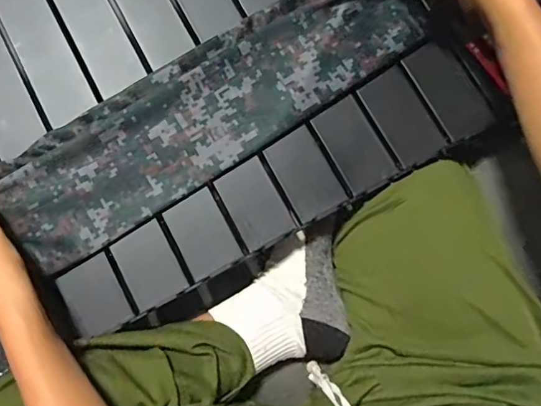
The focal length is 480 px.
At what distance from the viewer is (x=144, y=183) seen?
18.15 inches

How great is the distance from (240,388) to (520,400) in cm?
23.9

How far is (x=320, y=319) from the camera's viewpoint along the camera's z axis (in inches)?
20.25

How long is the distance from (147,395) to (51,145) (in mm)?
243

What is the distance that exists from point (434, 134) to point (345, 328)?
0.216 metres

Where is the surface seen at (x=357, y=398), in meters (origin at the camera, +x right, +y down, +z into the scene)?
(0.074, 0.171, 0.468)

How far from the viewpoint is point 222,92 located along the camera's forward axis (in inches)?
18.83

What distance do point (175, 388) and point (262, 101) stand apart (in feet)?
0.909

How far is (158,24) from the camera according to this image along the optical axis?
0.485m

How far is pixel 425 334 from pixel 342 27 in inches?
12.01

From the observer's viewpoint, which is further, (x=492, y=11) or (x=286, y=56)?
(x=286, y=56)

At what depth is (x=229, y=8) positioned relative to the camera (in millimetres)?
493

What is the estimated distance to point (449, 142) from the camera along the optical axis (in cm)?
51.0

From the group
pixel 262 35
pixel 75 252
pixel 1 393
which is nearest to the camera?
pixel 1 393

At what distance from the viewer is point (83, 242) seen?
445 mm

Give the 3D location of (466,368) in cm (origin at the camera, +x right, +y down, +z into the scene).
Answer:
(16.5, 13.9, 46.1)

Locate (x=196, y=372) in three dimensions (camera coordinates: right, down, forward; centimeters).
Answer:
(-7.0, 15.1, 45.4)

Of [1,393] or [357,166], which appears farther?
[357,166]

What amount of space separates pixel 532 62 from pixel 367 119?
5.86 inches

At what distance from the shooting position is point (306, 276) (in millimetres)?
517

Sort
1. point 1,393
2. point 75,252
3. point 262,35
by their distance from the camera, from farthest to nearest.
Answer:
1. point 262,35
2. point 75,252
3. point 1,393

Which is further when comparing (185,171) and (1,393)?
(185,171)

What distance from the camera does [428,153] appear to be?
19.95 inches
